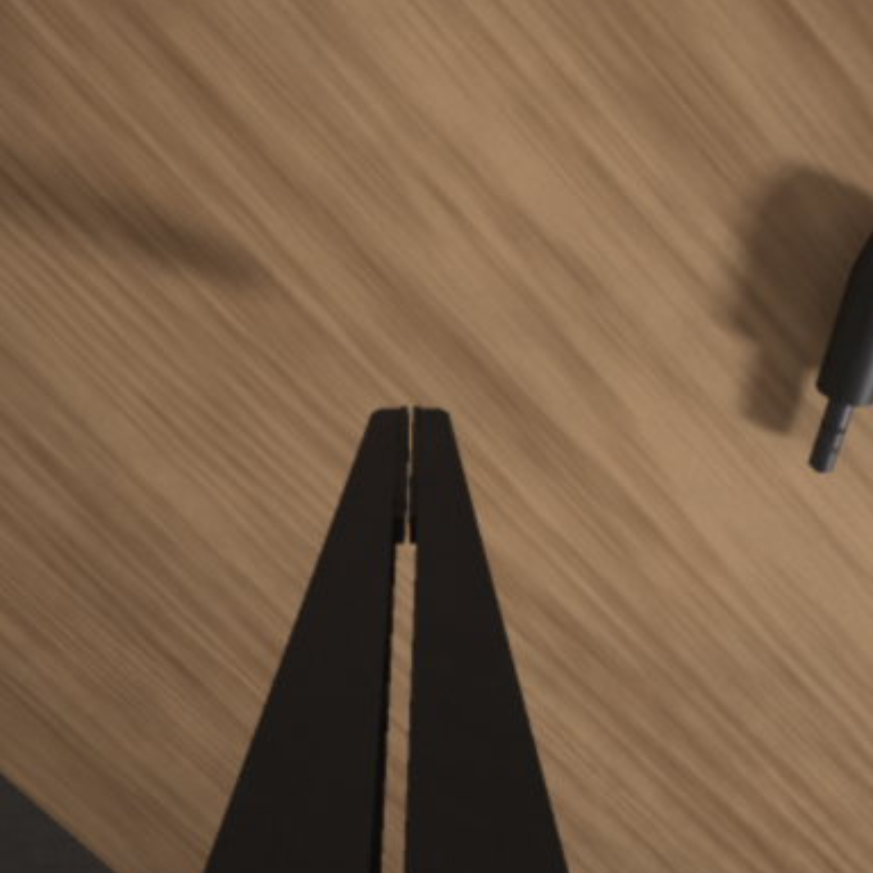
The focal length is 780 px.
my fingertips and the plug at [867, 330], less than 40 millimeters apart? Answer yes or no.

no

